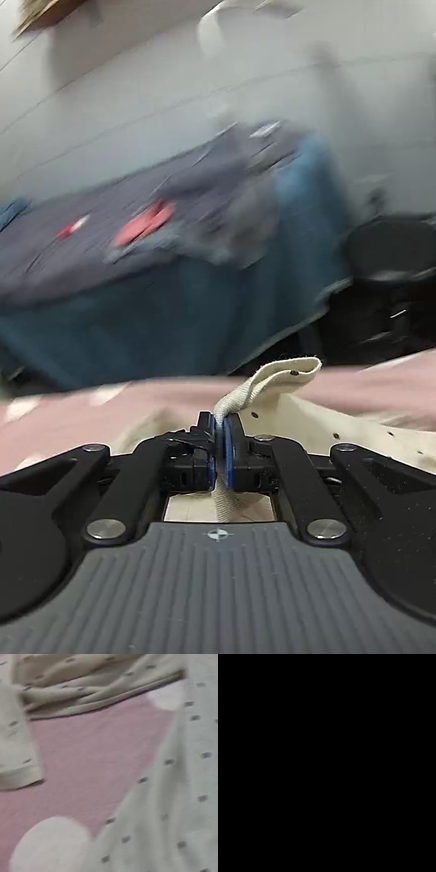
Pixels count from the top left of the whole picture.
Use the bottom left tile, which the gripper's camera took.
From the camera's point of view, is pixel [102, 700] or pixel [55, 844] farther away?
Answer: pixel [102, 700]
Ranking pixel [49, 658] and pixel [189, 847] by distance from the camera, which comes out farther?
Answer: pixel [49, 658]
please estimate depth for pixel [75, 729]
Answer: 25.4 cm
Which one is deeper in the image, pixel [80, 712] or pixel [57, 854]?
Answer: pixel [80, 712]
